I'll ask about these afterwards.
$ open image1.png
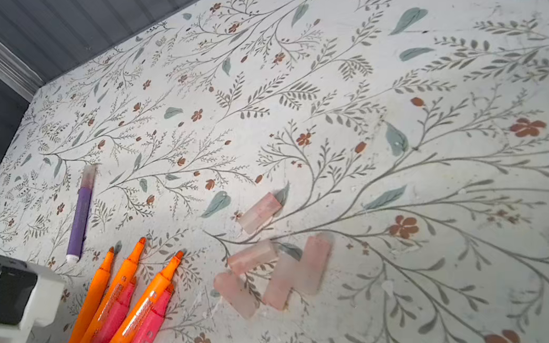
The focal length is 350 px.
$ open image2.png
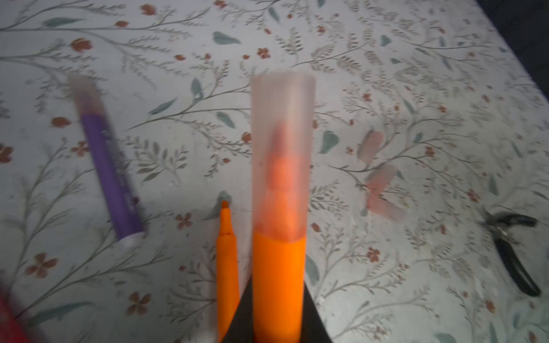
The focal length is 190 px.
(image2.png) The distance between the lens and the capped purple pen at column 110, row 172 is 13.4 centimetres.
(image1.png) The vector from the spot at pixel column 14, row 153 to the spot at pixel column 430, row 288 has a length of 72.7 centimetres.
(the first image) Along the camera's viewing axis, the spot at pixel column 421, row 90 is 31.5 centimetres out.
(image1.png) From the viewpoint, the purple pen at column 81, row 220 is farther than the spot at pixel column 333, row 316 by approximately 14.3 centimetres.
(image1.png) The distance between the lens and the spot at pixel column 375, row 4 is 38.5 centimetres.
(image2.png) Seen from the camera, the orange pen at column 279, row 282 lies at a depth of 4.4 centimetres.
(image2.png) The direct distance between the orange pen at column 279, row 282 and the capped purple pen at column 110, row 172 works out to 14.8 centimetres.
